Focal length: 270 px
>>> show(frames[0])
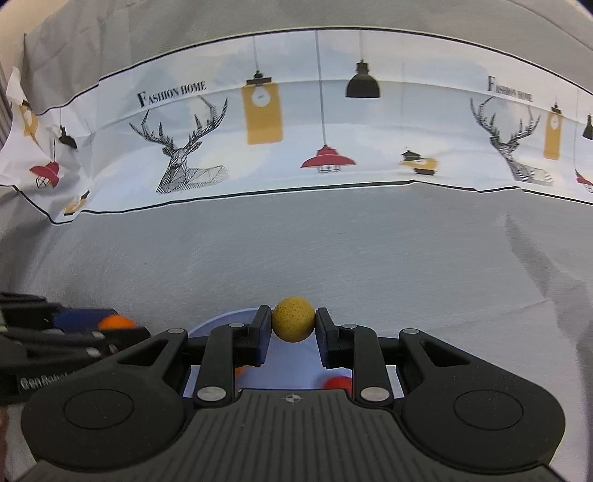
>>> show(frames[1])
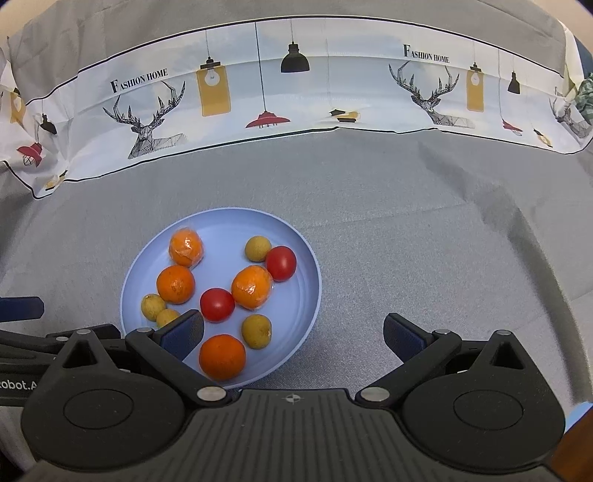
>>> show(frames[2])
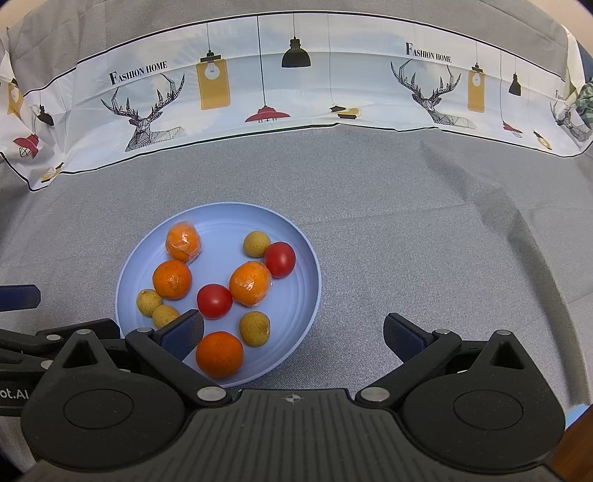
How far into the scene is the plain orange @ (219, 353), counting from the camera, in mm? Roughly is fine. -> 195
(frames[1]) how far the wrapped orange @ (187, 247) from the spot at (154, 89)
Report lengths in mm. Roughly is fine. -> 420
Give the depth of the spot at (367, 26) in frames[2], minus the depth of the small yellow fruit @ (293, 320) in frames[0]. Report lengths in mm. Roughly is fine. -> 281
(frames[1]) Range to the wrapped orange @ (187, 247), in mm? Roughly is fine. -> 269
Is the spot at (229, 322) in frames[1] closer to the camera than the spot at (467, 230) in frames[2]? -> yes
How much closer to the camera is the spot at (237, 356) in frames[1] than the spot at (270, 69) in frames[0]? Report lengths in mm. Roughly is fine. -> 175
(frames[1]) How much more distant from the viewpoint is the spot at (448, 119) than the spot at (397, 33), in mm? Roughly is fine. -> 74
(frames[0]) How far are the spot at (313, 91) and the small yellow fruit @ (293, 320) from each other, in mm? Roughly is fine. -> 394
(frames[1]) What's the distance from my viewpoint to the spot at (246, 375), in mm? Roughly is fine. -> 202
